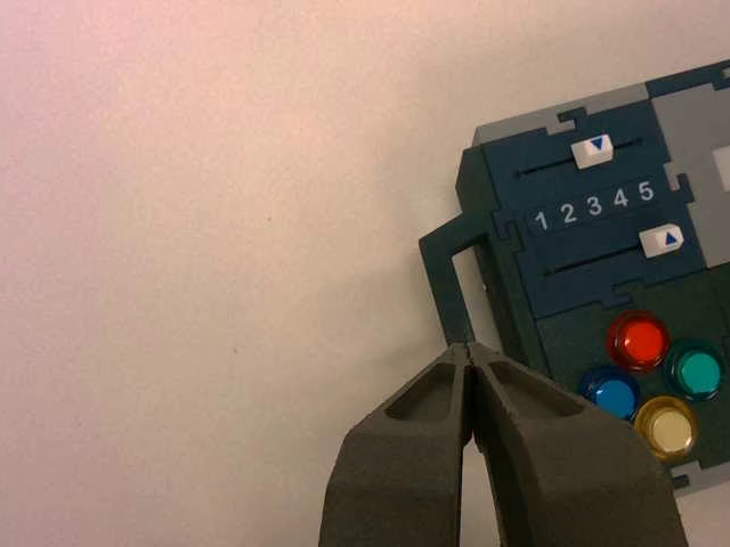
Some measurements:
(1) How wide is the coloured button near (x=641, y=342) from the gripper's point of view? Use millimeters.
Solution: I'd estimate 32 mm.
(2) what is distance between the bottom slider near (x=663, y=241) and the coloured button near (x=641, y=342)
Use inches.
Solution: Approximately 2.1 in.
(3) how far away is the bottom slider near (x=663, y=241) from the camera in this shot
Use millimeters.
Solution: Somewhere near 251 mm.
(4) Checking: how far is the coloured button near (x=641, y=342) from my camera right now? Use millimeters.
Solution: I'd estimate 252 mm.
